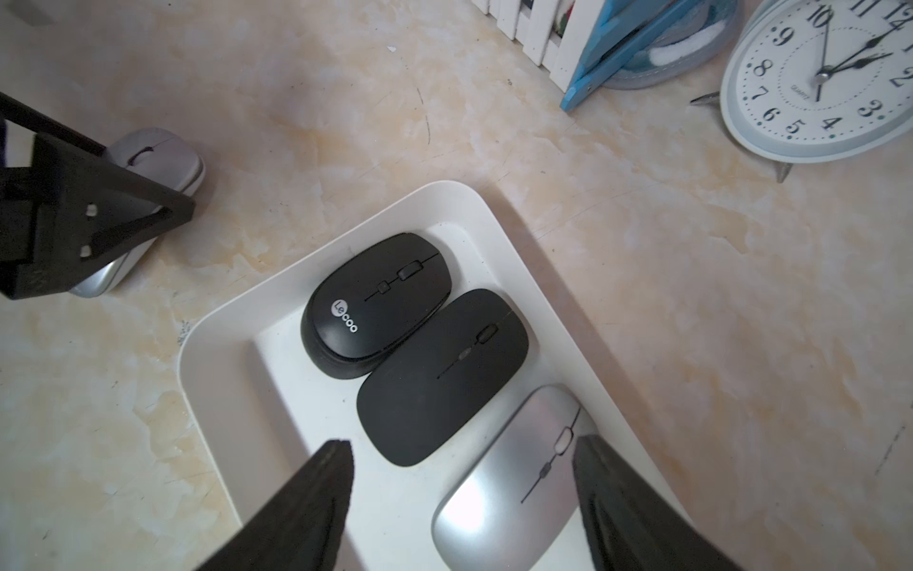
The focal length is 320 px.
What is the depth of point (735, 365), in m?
0.222
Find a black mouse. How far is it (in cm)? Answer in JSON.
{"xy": [375, 300], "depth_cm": 18.7}
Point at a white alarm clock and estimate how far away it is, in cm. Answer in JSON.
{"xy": [816, 92], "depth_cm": 20.3}
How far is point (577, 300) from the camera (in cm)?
22.6
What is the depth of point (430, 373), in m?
0.184
